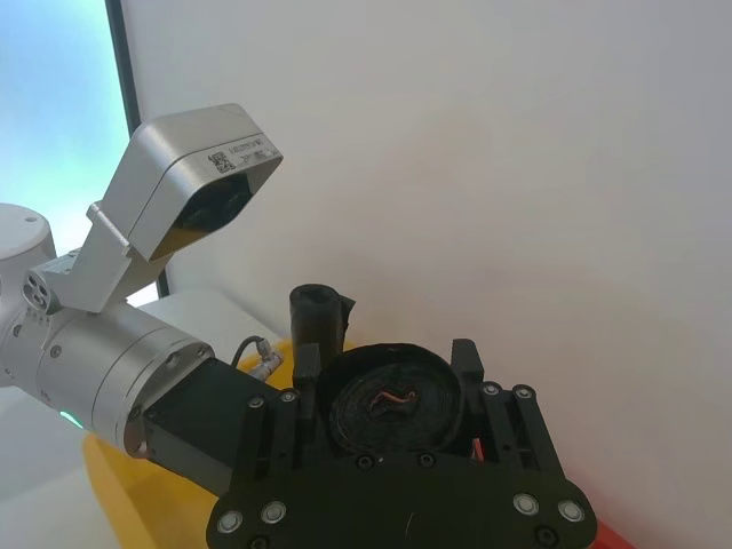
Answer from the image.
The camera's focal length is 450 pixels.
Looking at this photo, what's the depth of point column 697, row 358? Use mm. The depth is 257 millimetres.
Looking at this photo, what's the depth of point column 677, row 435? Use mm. The depth is 278 millimetres.
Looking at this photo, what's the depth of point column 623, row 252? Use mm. The depth is 268 millimetres.
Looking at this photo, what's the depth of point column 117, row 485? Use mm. The depth is 303 millimetres.
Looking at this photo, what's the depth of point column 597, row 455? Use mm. The depth is 324 millimetres.
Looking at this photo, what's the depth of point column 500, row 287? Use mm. The depth is 337 millimetres.
